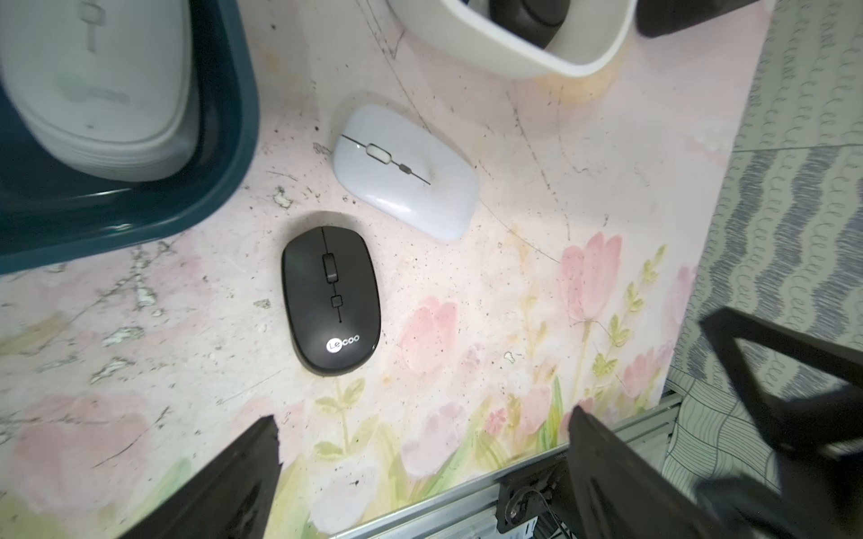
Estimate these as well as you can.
**Is the black mouse located at [328, 272] in the direction the gripper goes when it moves right in the camera image?**
No.

**Swiping the black mouse located at [328, 272] away from the gripper: right or left, from the camera's view?**
Left.

